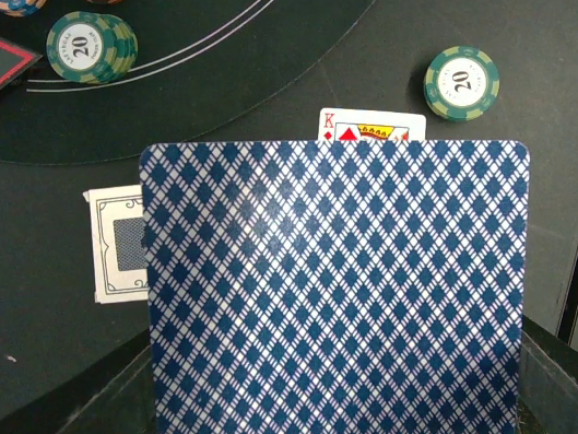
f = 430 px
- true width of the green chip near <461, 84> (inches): 1.6
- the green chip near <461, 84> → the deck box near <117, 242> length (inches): 8.2
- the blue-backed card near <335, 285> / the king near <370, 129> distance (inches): 7.4
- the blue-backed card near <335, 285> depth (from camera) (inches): 2.7
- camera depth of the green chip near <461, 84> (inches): 9.2
